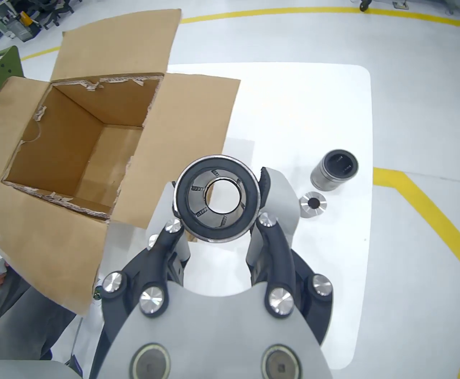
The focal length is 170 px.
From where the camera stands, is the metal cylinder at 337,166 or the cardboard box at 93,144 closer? metal cylinder
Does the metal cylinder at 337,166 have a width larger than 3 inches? no
